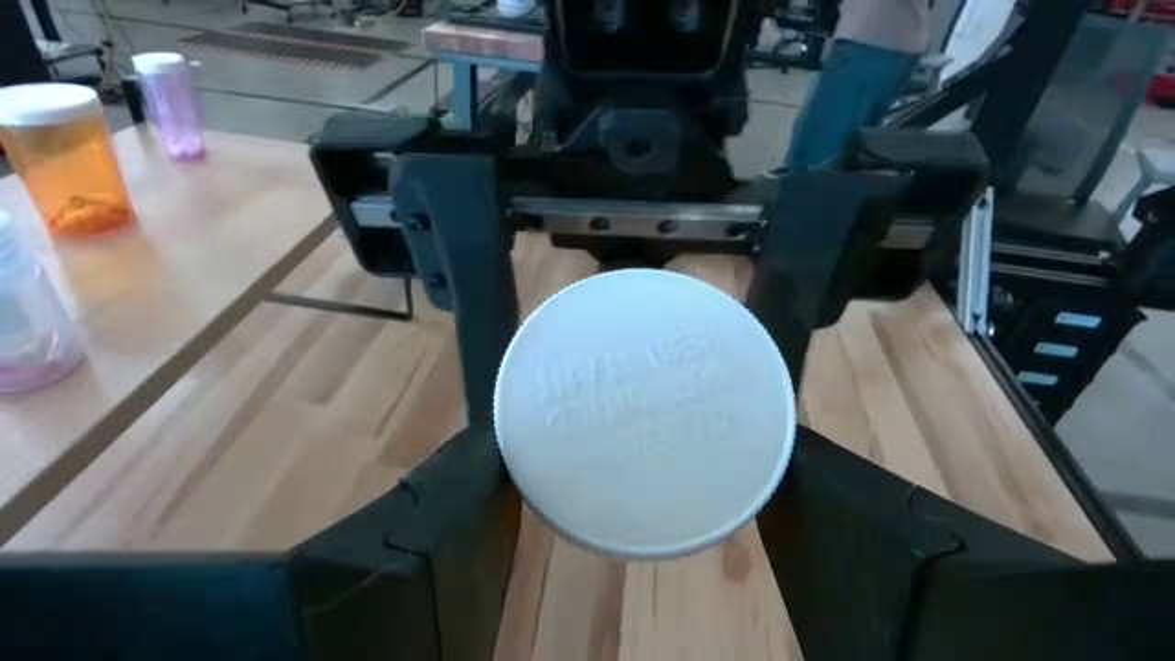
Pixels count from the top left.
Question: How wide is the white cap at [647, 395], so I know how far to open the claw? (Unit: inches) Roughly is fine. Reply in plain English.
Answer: A grasp on the white cap at [647, 395] requires a jaw opening of about 2 inches.

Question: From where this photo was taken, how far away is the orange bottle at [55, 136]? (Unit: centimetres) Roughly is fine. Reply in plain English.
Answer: The orange bottle at [55, 136] is at a depth of 28 centimetres.

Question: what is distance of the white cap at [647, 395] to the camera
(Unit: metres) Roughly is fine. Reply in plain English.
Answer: Relative to the camera, the white cap at [647, 395] sits at a depth of 0.09 metres.

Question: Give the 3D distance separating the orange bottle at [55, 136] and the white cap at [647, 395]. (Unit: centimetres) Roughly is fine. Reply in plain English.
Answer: The white cap at [647, 395] lies at a distance from the orange bottle at [55, 136] of about 34 centimetres.

